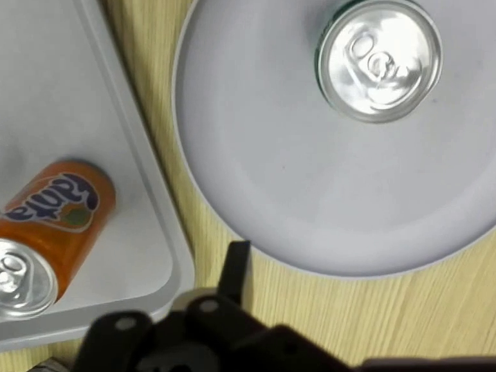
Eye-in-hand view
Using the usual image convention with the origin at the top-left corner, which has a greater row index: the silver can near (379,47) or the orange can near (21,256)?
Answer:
The orange can.
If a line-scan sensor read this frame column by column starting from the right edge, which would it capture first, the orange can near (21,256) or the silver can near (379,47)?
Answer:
The silver can.
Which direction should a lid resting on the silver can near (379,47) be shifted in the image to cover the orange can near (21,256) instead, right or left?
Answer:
Left.
